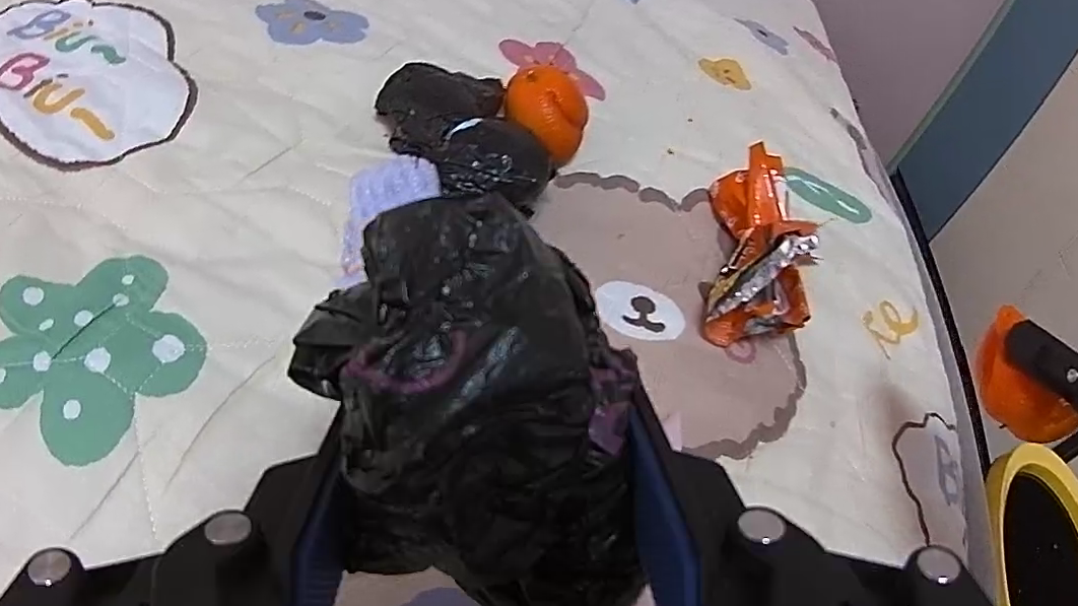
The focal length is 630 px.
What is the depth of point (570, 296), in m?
0.10
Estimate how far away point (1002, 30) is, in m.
1.22
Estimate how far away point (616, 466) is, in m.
0.09
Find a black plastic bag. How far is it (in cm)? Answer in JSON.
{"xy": [471, 368], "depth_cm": 8.6}
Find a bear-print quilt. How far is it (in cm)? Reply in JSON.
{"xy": [9, 240], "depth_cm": 21.0}
